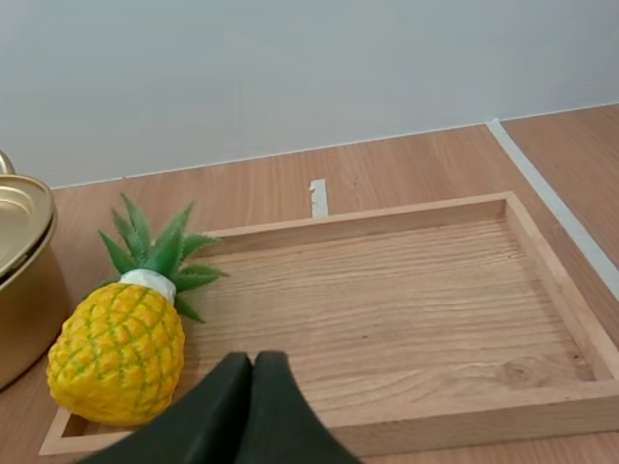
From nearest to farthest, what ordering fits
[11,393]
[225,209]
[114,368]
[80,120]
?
1. [114,368]
2. [11,393]
3. [225,209]
4. [80,120]

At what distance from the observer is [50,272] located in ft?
1.01

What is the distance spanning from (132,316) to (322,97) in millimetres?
285

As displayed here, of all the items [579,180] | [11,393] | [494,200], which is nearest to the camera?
[11,393]

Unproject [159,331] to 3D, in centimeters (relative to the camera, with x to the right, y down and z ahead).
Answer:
(-6.9, 4.6, 23.7)

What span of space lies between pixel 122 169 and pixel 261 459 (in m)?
0.47

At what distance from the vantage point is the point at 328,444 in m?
0.07

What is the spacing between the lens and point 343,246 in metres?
0.34

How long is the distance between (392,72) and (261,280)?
22.7 centimetres

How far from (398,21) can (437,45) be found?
0.04 metres

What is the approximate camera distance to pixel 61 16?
0.40 m

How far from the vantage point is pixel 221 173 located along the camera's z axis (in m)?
0.47

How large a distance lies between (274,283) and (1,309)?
150mm

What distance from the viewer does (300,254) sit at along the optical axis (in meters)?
0.34

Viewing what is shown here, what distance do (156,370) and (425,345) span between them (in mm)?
131

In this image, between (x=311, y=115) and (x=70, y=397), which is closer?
(x=70, y=397)

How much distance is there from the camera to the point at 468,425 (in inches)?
8.45

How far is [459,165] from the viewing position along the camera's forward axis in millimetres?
416

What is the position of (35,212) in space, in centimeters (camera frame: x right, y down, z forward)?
(-16.5, -1.2, 30.7)

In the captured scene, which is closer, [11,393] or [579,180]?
[11,393]

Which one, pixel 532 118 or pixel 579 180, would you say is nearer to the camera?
pixel 579 180

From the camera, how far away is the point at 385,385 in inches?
9.66

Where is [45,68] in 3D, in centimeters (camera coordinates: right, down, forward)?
(-22.1, -13.7, 42.8)
